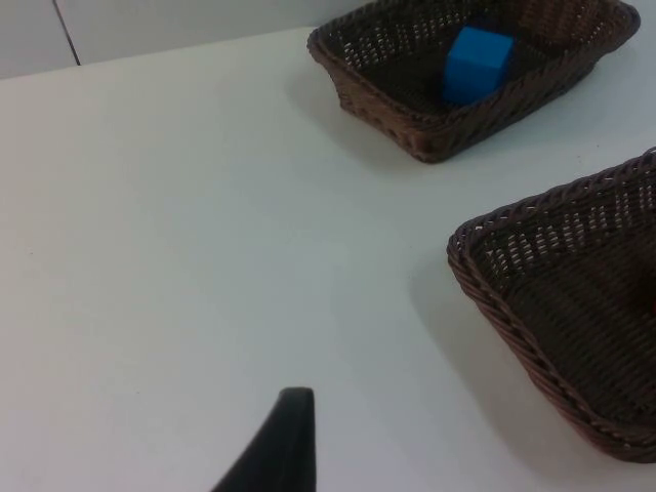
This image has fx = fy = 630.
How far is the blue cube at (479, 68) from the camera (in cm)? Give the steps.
Physical size ≈ 5.5 cm
Edge pixels: (446, 60), (505, 75)
Size in the image = √((505 - 446)² + (75 - 60)²) = 61 px
Distance from the camera = focal length · physical size / size in the image = 630 · 5.5 / 61 = 56.8 cm
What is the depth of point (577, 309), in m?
0.462
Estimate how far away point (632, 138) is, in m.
0.601
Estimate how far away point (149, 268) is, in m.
0.514
